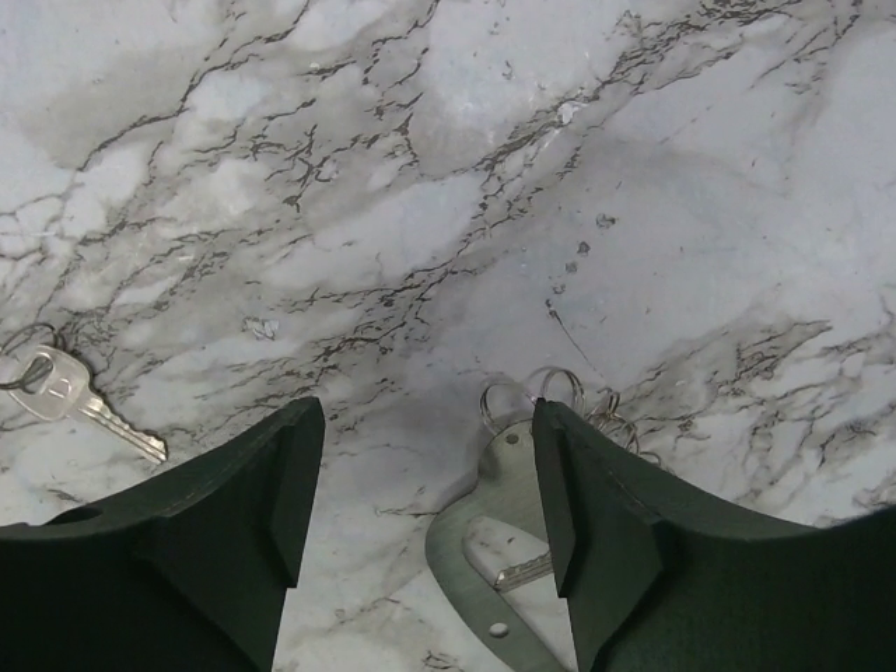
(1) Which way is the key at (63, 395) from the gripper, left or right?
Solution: Left, no doubt.
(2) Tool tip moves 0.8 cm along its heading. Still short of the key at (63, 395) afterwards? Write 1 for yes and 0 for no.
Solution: 1
